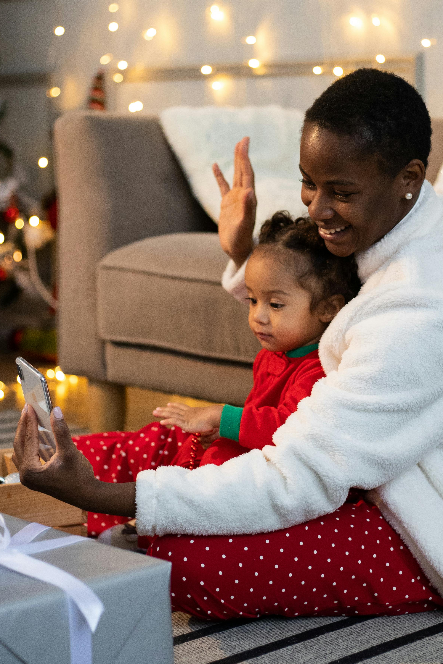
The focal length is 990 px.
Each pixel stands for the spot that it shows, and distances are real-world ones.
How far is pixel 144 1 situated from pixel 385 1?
0.94m

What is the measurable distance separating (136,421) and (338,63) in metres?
1.27

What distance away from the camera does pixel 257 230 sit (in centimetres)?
194

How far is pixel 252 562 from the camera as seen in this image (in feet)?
3.90

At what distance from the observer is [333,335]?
123 cm

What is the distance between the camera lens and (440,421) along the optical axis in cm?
116

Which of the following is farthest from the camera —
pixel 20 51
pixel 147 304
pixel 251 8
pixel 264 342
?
pixel 20 51

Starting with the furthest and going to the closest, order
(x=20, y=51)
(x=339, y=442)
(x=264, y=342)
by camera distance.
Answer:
(x=20, y=51)
(x=264, y=342)
(x=339, y=442)

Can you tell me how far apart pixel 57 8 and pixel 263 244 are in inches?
102

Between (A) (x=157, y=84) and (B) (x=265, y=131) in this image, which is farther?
(A) (x=157, y=84)

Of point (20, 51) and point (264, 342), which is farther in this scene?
point (20, 51)

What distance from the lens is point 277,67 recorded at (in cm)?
309

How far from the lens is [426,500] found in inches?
47.3

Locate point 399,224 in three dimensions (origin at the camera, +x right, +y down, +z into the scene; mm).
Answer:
(218, -132, 1212)

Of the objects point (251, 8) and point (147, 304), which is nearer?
point (147, 304)

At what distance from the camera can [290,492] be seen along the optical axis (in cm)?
114

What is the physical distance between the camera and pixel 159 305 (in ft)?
6.60

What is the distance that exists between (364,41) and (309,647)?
85.1 inches

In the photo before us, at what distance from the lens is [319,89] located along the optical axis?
119 inches

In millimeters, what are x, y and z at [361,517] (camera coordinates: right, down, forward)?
(171, 226, 1229)

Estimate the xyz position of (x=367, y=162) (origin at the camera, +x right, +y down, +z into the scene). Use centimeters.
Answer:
(17, -20, 116)

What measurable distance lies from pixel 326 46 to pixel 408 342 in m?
2.05

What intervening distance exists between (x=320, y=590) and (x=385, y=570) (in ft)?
0.27
